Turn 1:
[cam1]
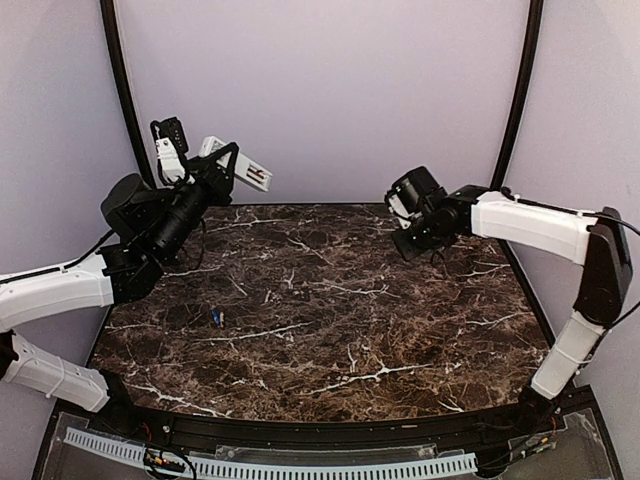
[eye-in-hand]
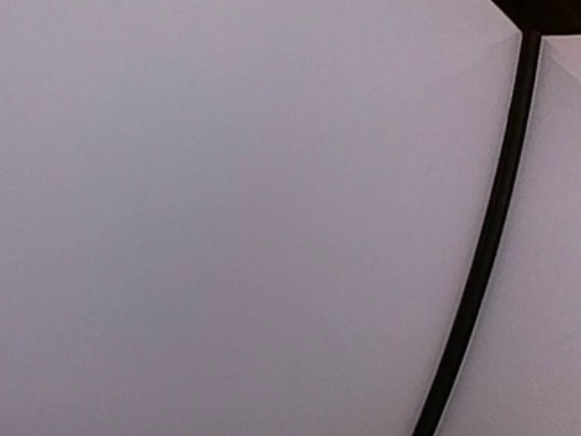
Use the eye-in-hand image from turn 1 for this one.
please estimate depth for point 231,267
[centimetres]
61.3
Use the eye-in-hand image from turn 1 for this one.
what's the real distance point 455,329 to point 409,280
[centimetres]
18.6
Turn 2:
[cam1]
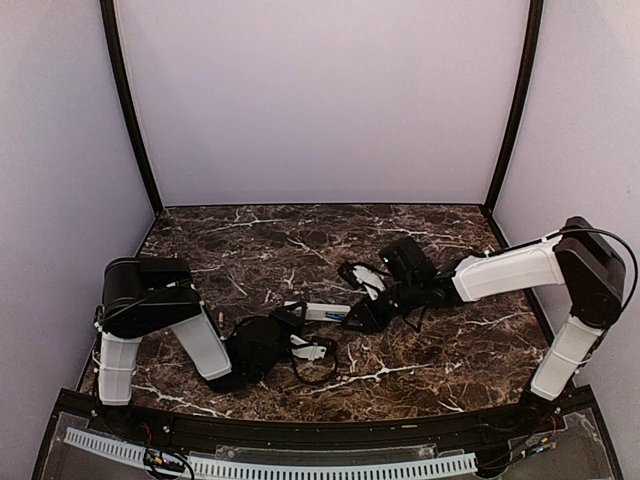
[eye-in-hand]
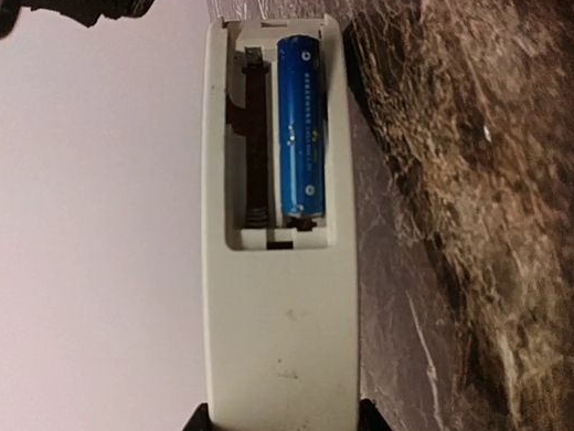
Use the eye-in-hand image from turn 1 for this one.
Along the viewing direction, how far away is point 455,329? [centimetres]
89.9
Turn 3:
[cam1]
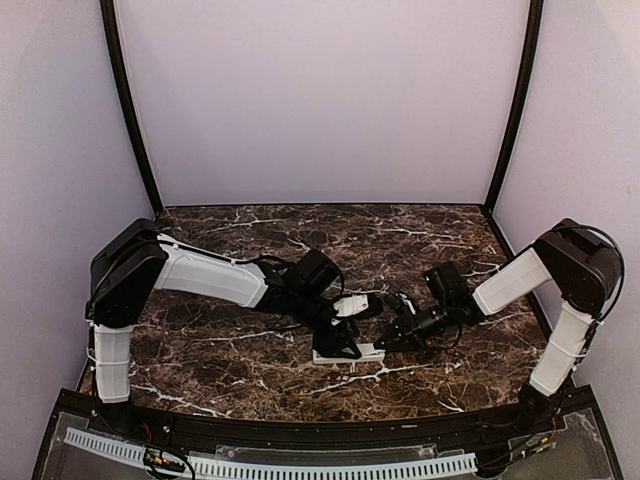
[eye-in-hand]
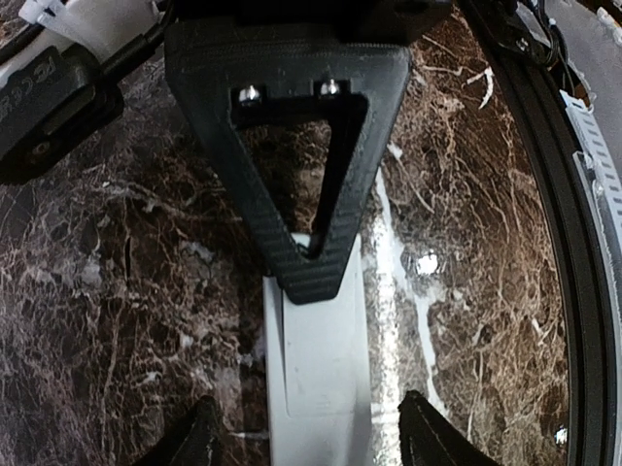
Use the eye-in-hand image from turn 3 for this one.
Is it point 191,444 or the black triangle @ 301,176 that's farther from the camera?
black triangle @ 301,176
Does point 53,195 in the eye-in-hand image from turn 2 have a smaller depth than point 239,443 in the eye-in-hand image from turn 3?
No.
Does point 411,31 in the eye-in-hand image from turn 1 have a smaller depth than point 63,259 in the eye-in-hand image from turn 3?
No.
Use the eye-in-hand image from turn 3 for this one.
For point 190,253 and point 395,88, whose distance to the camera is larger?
point 190,253
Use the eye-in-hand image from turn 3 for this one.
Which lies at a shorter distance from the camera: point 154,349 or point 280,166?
point 154,349
